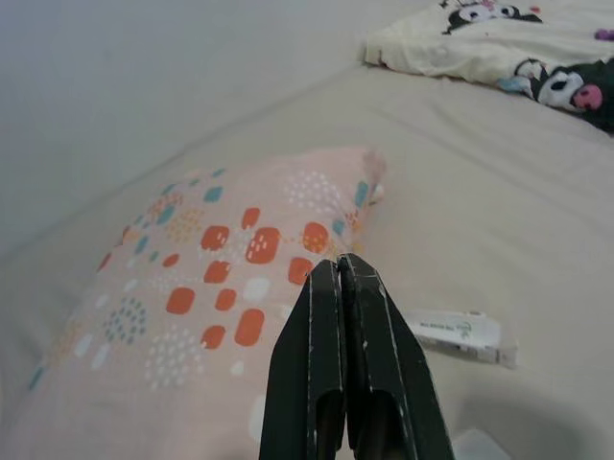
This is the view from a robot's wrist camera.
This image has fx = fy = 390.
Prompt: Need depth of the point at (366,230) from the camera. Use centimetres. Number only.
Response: 55

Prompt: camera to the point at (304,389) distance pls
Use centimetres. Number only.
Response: 7

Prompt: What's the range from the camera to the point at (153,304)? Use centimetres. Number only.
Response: 39

